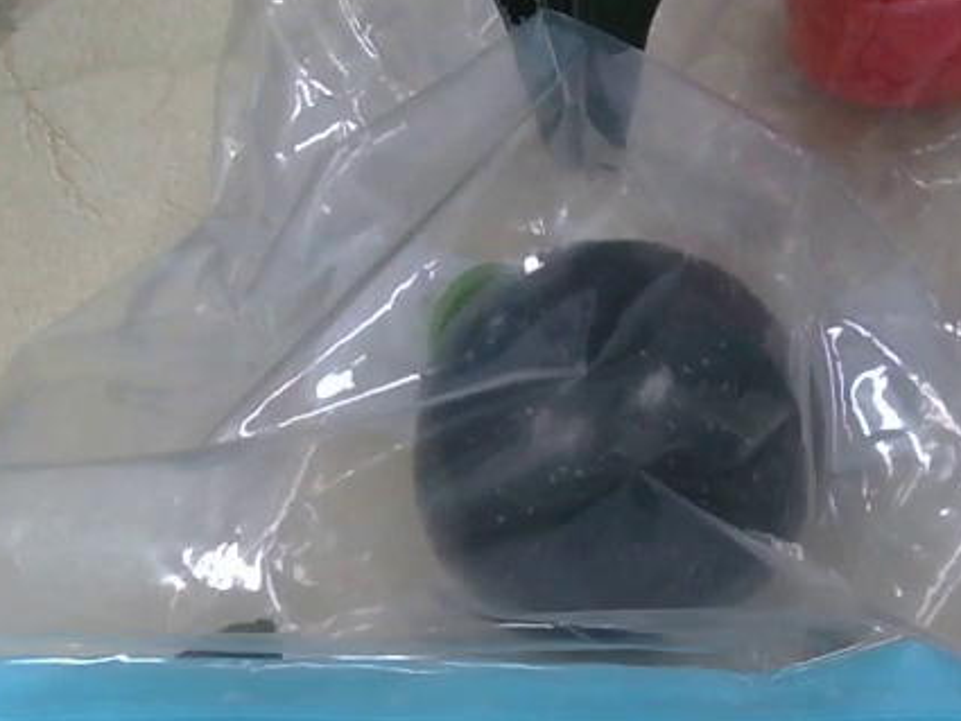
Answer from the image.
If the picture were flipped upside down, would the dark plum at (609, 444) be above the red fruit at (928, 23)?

yes

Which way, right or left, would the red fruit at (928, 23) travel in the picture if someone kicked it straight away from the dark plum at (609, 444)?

right

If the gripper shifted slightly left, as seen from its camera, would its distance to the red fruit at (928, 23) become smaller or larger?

larger

